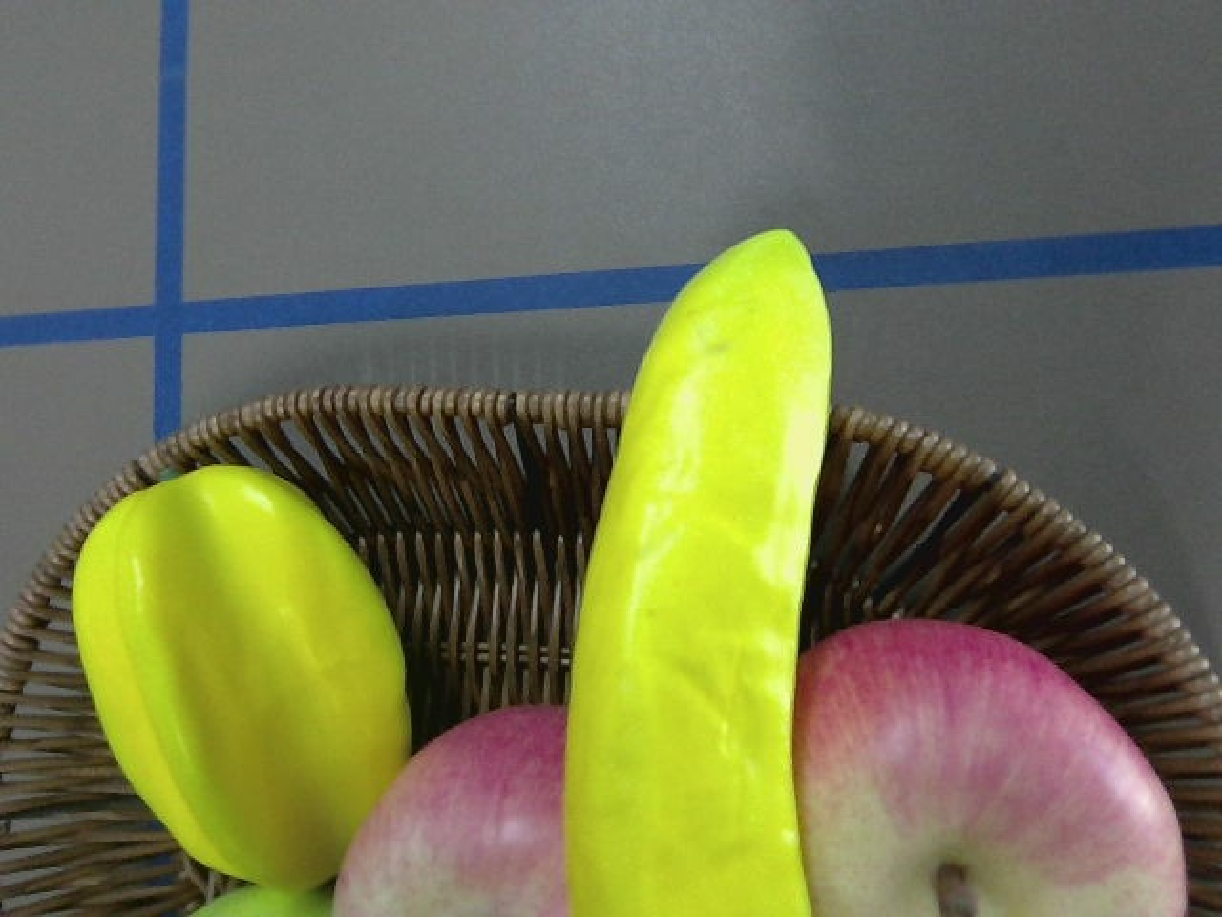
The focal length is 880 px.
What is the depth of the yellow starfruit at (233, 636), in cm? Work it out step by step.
Actual span ≈ 10.0 cm
Opposite edges: (174, 477), (324, 880)
Span in pixels = √((324 - 174)² + (880 - 477)²) = 430 px
Distance from the camera = focal length × actual span / span in pixels = 880 × 10.0 / 430 = 20.5 cm
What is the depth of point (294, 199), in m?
0.271
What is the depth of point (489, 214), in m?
0.257
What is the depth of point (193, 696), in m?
0.184
